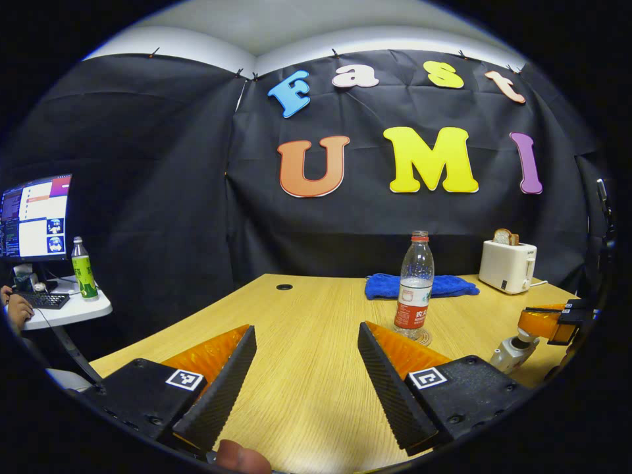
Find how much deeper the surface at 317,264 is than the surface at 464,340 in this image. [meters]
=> 0.515 m.
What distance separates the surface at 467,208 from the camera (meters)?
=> 0.587 m.
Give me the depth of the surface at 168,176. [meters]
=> 0.628 m.
